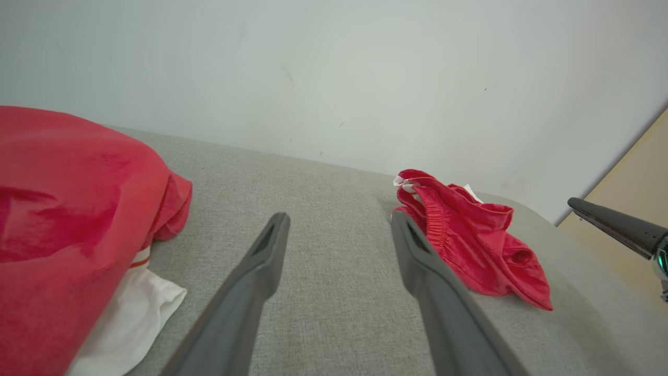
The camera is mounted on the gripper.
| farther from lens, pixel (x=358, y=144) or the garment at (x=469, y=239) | pixel (x=358, y=144) |
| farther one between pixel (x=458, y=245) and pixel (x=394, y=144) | pixel (x=394, y=144) |
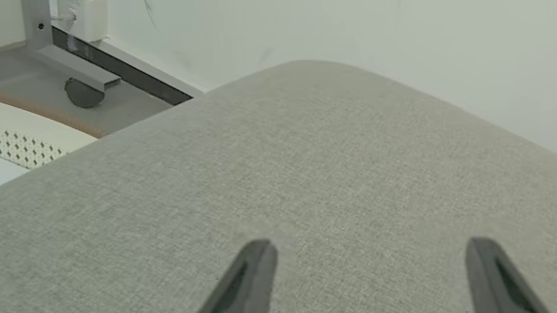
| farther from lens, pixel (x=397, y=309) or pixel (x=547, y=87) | pixel (x=547, y=87) |
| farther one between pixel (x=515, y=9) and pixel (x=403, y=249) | pixel (x=515, y=9) |
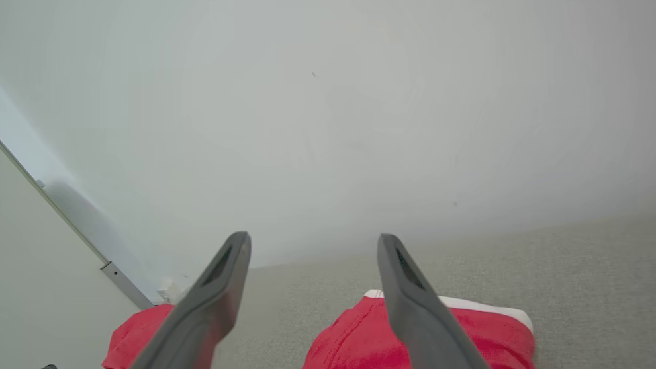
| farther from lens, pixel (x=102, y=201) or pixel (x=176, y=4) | pixel (x=102, y=201) |
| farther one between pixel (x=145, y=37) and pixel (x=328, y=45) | pixel (x=145, y=37) |
